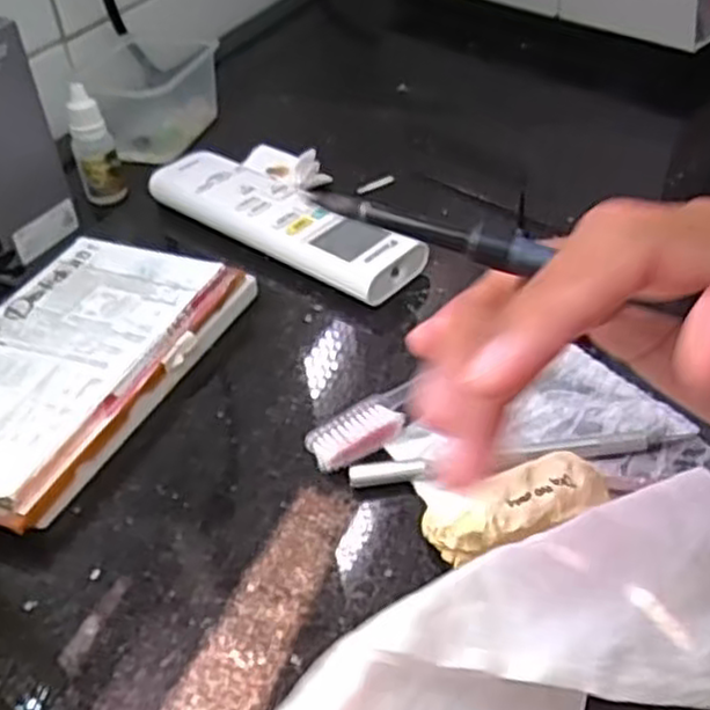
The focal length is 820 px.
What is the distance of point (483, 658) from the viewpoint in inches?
8.39

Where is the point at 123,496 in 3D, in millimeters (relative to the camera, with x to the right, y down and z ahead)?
(-87, 53, 333)

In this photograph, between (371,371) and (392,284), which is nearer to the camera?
(371,371)

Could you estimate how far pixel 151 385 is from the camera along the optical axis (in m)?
0.36

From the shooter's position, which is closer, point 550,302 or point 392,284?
point 550,302

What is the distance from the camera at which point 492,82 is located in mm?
729

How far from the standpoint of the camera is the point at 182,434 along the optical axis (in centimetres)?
35.4

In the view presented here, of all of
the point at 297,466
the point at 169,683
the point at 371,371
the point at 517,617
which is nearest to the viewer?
the point at 517,617

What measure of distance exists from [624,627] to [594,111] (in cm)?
52.3

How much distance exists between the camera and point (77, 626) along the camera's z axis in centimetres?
29.3

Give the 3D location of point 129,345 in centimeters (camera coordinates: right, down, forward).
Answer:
(-9.5, -0.5, 36.6)

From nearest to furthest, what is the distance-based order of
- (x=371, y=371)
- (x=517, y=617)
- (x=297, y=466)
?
(x=517, y=617)
(x=297, y=466)
(x=371, y=371)

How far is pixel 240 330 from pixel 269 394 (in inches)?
2.05

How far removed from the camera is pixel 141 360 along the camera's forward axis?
0.36 metres

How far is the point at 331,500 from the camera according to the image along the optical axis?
320mm

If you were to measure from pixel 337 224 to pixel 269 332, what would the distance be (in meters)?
0.07

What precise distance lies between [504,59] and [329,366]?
0.46m

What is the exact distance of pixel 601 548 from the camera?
247 mm

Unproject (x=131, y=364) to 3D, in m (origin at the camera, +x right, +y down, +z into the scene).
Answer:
(-0.092, 0.002, 0.358)

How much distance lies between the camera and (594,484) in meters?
0.28

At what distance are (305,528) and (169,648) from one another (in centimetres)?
5.9

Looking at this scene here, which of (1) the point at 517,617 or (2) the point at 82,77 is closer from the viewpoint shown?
(1) the point at 517,617

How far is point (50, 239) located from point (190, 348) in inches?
6.17
